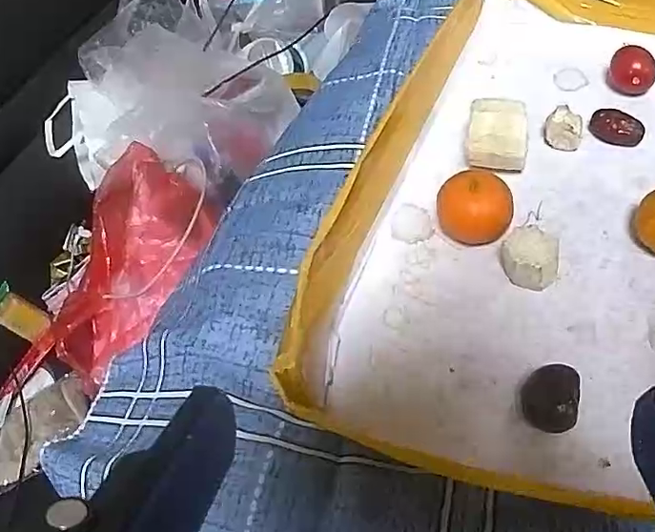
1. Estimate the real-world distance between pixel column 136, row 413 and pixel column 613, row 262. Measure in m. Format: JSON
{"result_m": 0.227}
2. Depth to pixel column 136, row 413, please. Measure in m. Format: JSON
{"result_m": 0.254}
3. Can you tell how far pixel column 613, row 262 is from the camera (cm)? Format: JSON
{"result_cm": 24.2}
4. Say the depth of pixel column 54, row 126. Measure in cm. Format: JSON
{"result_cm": 80.2}
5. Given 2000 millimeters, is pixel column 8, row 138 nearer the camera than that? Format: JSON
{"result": true}
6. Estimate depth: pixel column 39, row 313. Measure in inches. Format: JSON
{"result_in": 30.1}
